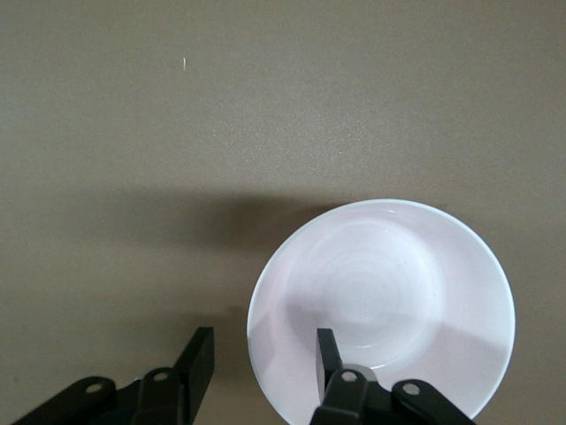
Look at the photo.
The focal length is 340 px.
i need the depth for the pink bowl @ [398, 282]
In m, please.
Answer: 0.192
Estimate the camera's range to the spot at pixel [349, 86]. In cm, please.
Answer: 18.1
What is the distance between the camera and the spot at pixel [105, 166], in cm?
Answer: 18.6
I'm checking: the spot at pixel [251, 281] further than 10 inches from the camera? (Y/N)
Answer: N.
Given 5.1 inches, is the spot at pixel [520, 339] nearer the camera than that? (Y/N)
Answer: N.
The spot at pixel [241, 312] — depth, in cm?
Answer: 19.6
